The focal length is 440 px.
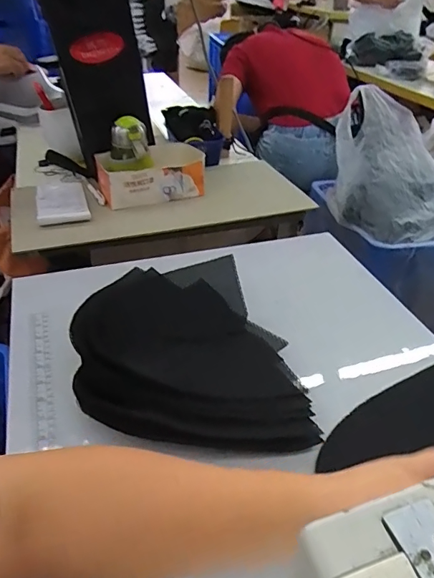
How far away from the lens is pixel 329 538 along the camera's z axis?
0.173m

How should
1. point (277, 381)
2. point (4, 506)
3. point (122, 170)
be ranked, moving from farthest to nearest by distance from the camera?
point (122, 170)
point (277, 381)
point (4, 506)

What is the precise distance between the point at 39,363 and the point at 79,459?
0.270m

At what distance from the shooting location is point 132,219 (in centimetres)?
79.2

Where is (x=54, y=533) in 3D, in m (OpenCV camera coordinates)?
(-0.099, 0.149, 0.270)

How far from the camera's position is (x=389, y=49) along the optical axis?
2.052m

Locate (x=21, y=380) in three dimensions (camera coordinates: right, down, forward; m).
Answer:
(-0.239, 0.112, 0.541)

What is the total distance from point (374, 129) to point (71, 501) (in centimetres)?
115.2

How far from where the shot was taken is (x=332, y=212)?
1205mm

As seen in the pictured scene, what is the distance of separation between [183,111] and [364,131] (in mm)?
485

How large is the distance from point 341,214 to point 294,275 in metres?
0.473

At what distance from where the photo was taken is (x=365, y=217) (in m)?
1.126

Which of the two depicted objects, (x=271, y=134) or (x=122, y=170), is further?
(x=271, y=134)

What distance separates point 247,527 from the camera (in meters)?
0.281

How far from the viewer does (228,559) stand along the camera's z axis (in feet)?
0.934

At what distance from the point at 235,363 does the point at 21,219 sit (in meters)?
0.493

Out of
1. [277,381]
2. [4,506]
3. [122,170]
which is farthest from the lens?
[122,170]

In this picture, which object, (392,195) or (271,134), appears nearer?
(392,195)

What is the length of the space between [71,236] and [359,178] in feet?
2.528

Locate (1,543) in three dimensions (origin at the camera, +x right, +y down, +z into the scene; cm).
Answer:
(-12.7, 15.1, 26.3)

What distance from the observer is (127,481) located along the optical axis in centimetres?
28.3

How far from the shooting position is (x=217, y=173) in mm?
963
